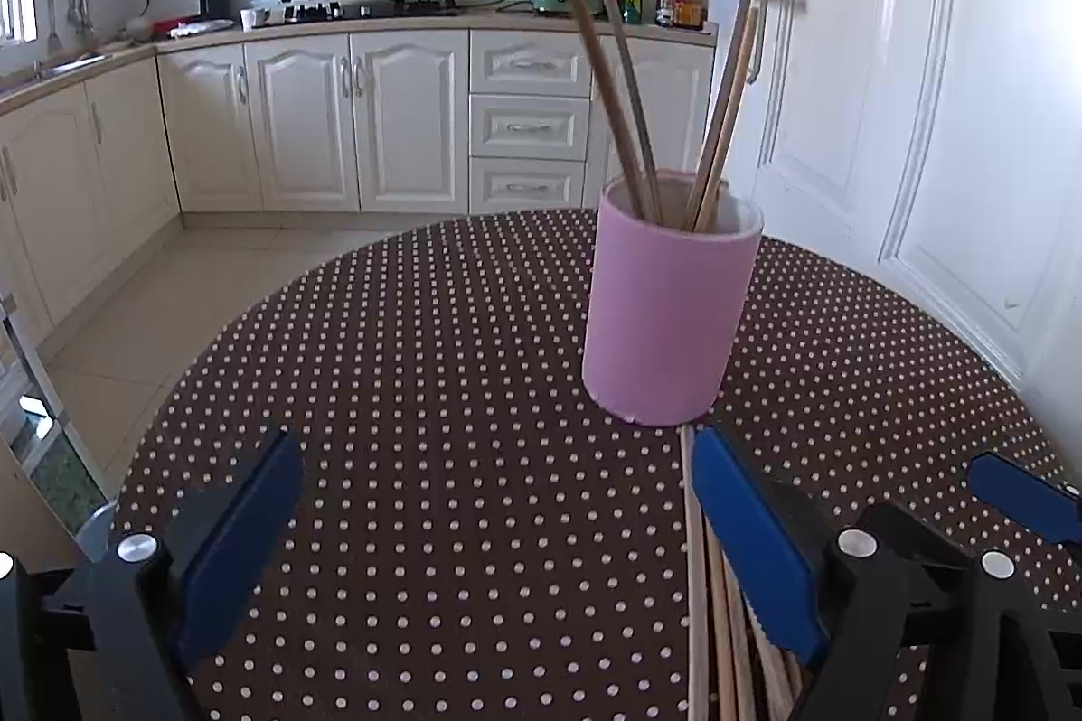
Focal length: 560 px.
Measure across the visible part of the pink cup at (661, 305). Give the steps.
Actual span ≈ 7.2 cm
Edges: (590, 296), (740, 316)
Span in the image = √((740 - 590)² + (316 - 296)²) = 151 px
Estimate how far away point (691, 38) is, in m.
1.597
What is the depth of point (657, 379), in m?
0.259
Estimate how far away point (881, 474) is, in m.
0.234
